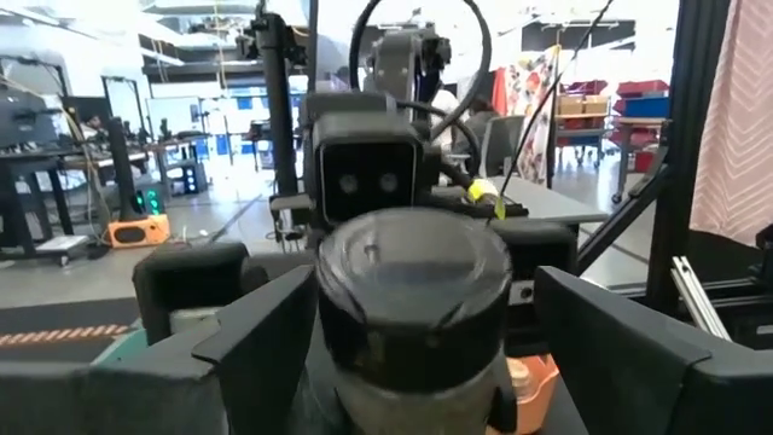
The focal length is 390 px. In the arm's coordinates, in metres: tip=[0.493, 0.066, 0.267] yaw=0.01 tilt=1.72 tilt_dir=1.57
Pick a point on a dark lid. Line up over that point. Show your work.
Dark lid: pixel (411, 280)
Spot straight below the gripper: (426, 289)
Offset right in the picture ≈ -0.004 m
Offset up in the picture ≈ -0.020 m (as if seen from straight overhead; perspective puts the point's pixel above the landing spot)
Picture right, in the arm's axes = (cos(yaw), sin(yaw)) = (cos(0.01), sin(0.01)) = (1.000, 0.010)
Picture up, in the arm's axes = (-sin(yaw), cos(yaw)) = (-0.010, 1.000)
Move = offset right × picture right + offset up × picture up = -0.004 × (1.000, 0.010) + (-0.020) × (-0.010, 1.000) = (-0.004, -0.020) m
Target = tip + move = (0.493, 0.066) + (-0.004, -0.020) = (0.489, 0.046) m
Distance to move = √((-0.004)² + (-0.020)²) = 0.02040 m
Already lined up (within 0.02 m)? 0.02040 ≥ 0.02, so no
